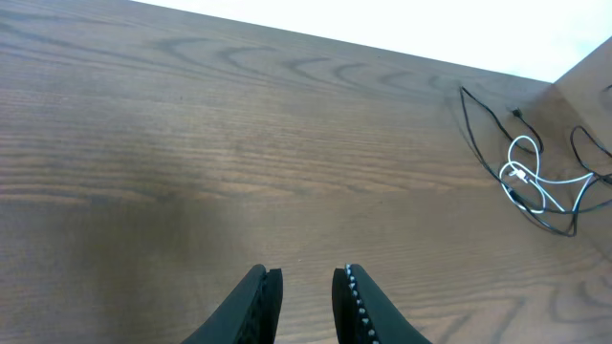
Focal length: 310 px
What distance separates the surface at <404, 113> from the camera?
(A) 58.6 cm (B) 198.9 cm (C) 108.0 cm
=> A
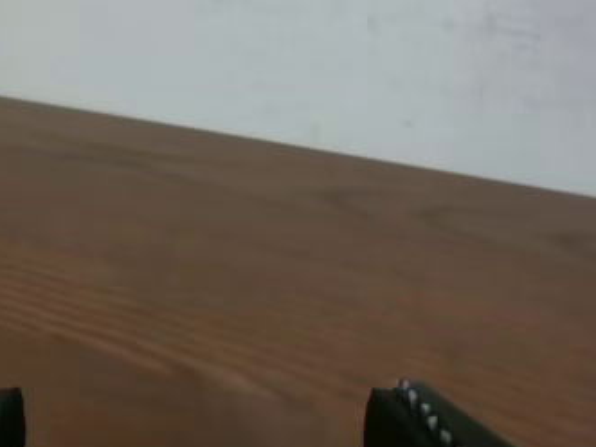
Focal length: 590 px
What distance separates the surface at <346, 431> from the camera?
(A) 32.0 cm (B) 78.5 cm (C) 50.1 cm (D) 20.4 cm
=> A
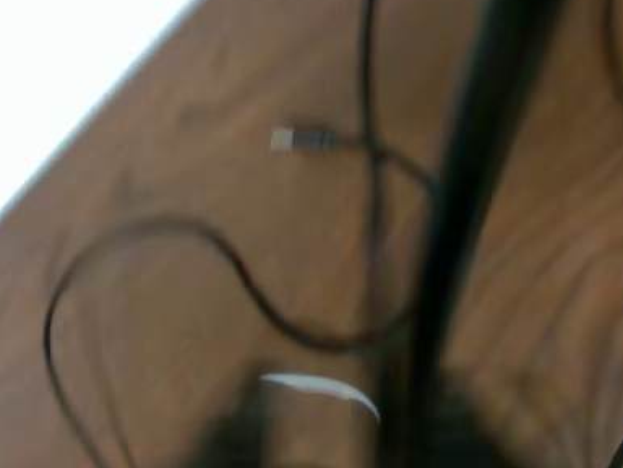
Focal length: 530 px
What distance separates the surface at <391, 148> from the camera?
(A) 6.3 cm (B) 13.8 cm (C) 30.0 cm
=> C
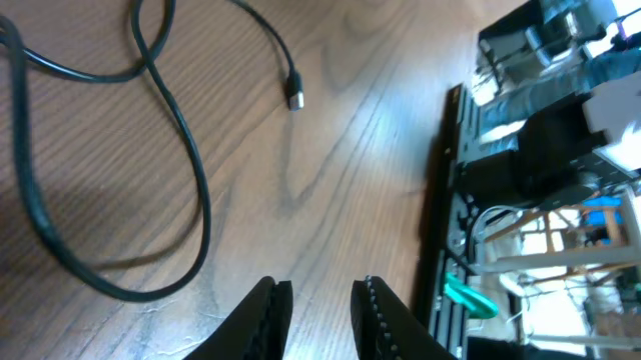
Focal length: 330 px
What distance separates the surface at <381, 219> from the camera?
(A) 55.3 cm (B) 31.5 cm
=> B
